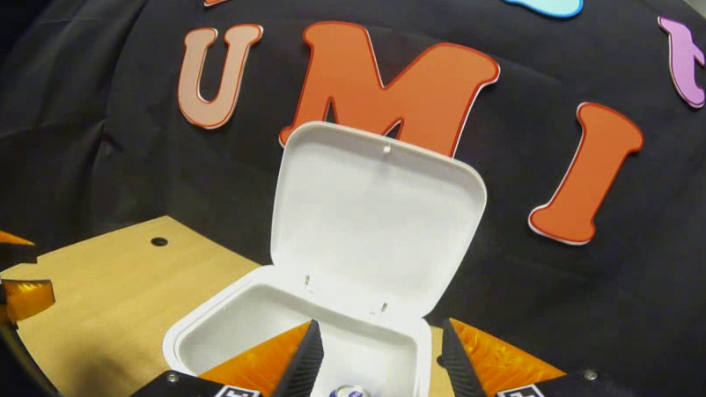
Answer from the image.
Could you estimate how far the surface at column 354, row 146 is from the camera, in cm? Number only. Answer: 24.2
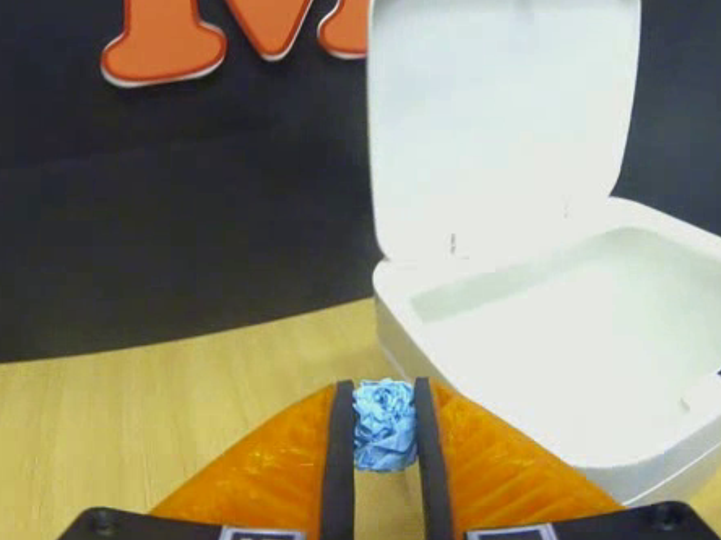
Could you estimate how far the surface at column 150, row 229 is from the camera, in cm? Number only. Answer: 52.9
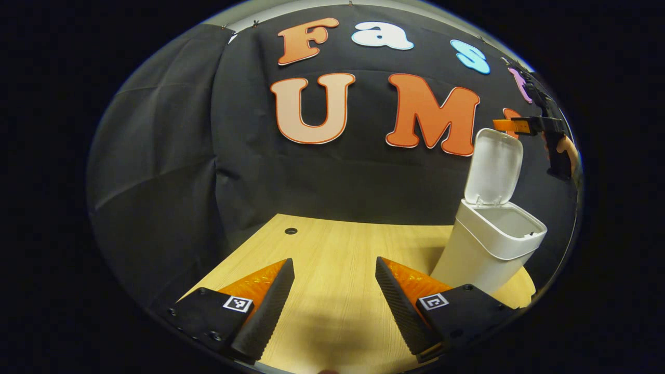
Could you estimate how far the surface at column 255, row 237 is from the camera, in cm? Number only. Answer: 58.4
